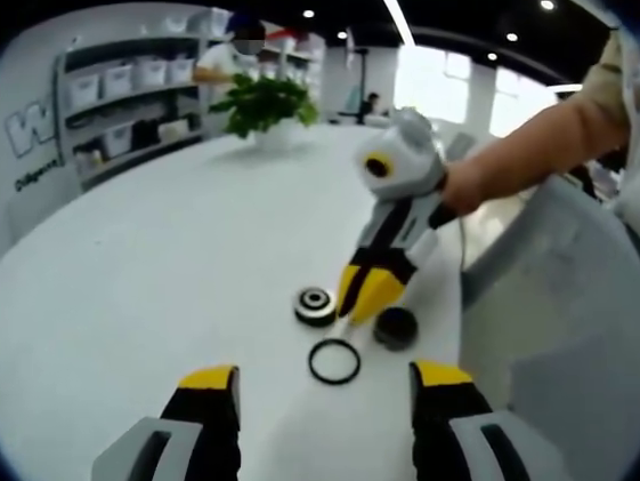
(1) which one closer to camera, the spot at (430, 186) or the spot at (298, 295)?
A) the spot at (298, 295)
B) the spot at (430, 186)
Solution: B) the spot at (430, 186)
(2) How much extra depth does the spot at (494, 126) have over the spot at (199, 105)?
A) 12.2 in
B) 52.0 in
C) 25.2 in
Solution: B) 52.0 in
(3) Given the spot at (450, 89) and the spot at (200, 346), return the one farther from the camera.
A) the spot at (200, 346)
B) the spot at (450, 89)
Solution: B) the spot at (450, 89)
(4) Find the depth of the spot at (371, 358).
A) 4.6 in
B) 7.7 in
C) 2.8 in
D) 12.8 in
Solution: B) 7.7 in
